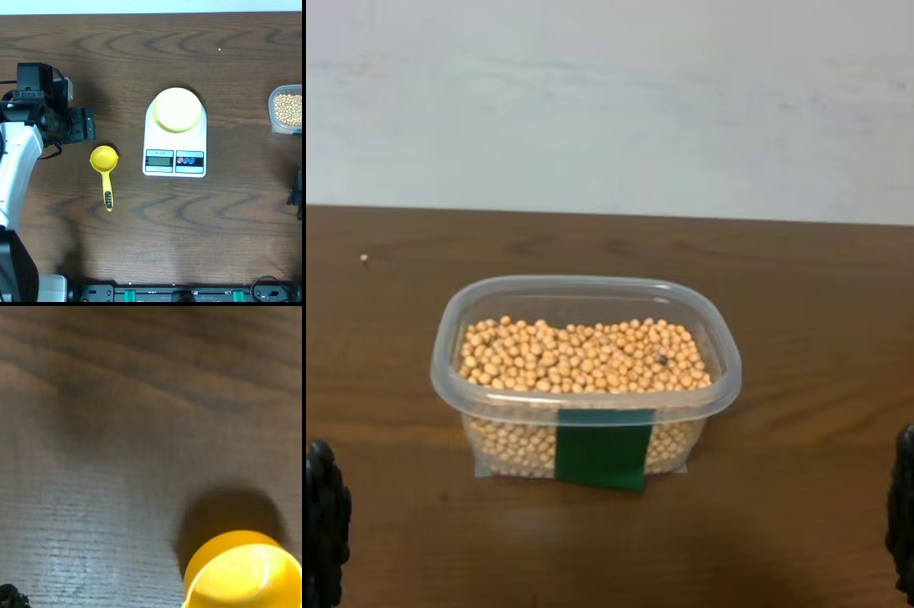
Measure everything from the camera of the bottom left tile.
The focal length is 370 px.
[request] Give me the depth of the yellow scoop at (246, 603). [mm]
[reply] 211 mm
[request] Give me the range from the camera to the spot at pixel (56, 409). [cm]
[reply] 20.2 cm
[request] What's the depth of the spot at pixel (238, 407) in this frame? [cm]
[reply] 20.8 cm
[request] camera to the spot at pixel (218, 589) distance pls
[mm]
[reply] 212 mm
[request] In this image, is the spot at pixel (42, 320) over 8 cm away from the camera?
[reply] yes
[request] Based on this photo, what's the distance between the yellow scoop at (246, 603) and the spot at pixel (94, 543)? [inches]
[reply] 3.8 in
